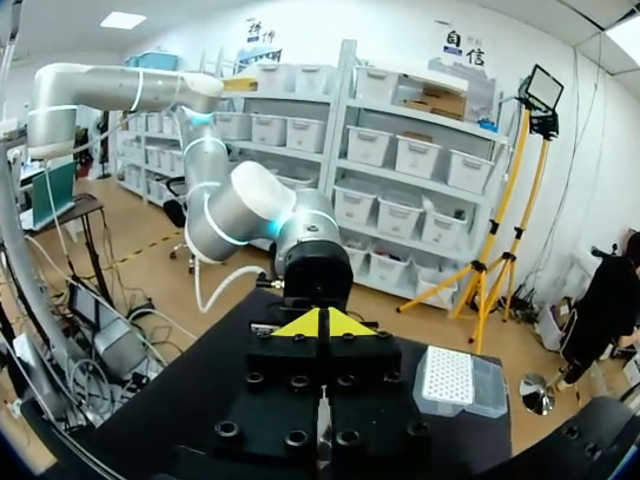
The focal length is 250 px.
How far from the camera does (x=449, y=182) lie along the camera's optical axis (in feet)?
4.58

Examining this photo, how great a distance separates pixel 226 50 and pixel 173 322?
276.8cm

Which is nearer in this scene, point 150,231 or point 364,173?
point 364,173

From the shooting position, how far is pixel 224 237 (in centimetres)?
35.3

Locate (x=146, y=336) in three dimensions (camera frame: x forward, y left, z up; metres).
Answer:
(1.145, 1.034, -0.602)

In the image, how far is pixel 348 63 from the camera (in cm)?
130.1

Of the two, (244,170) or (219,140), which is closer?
(244,170)

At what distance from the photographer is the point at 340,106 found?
144.5cm

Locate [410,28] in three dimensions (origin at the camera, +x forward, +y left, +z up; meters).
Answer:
(1.407, -0.755, 1.737)

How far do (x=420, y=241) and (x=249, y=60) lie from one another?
2.40m

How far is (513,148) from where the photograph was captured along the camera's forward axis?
1.06 m

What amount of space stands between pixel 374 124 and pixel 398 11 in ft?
3.72

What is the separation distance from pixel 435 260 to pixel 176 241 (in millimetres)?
2355

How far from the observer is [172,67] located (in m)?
2.26

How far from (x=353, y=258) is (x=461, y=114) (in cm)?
130.3

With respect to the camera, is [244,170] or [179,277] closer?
[244,170]

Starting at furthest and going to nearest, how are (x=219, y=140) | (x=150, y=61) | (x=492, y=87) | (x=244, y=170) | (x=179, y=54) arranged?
1. (x=179, y=54)
2. (x=150, y=61)
3. (x=492, y=87)
4. (x=219, y=140)
5. (x=244, y=170)

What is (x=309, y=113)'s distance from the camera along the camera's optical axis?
6.413 feet

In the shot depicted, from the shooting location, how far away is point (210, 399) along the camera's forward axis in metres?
0.34

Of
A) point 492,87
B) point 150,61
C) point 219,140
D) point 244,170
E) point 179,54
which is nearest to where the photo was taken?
point 244,170

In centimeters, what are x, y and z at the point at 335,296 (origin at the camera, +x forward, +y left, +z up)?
(24.2, -1.5, -5.6)

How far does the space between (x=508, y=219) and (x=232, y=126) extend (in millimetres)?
2416

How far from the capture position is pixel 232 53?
2.06m
